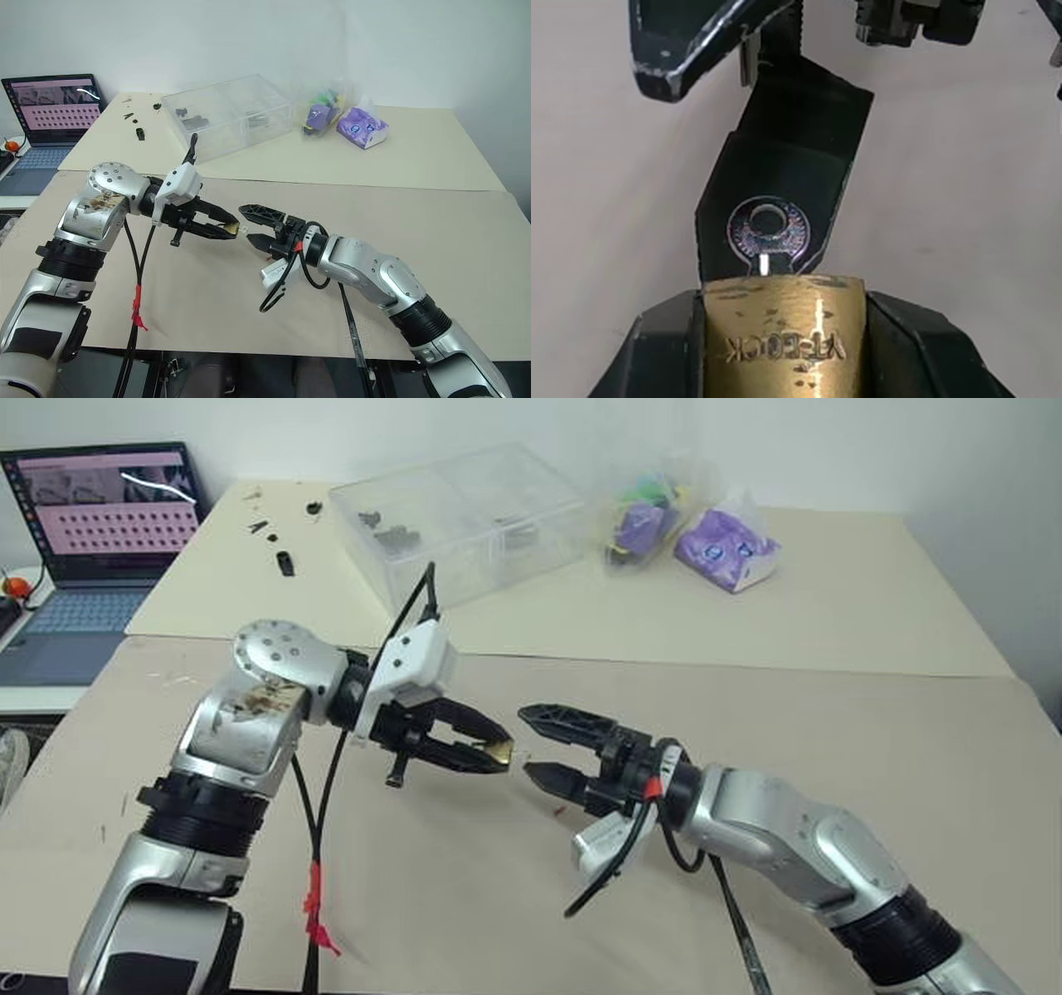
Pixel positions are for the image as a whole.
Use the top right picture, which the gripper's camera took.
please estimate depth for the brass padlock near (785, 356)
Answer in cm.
9.0 centimeters

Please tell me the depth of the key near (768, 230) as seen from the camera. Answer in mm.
110 millimeters

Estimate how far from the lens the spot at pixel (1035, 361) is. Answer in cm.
20.7 centimeters

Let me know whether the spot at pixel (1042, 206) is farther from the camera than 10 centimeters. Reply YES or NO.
YES

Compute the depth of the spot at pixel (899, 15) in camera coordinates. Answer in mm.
141 millimeters

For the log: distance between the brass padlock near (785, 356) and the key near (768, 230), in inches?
1.0 inches

